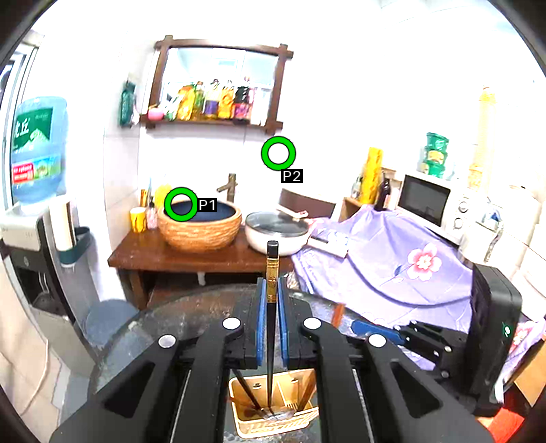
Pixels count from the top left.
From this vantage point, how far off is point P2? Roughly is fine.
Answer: 114 cm
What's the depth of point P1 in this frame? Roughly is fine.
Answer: 97 cm
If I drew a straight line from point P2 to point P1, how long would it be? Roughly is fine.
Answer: 60 cm
